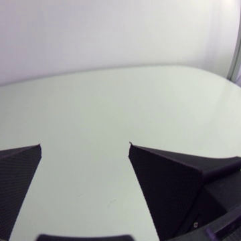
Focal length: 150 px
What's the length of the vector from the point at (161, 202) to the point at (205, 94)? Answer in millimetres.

661 millimetres

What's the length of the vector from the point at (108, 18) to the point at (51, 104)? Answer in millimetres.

422 millimetres

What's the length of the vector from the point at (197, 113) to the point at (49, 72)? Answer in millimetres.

620 millimetres

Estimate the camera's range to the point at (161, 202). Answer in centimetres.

7.7 centimetres

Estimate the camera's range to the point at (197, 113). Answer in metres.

0.498 metres

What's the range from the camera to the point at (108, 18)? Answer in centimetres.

53.1 centimetres

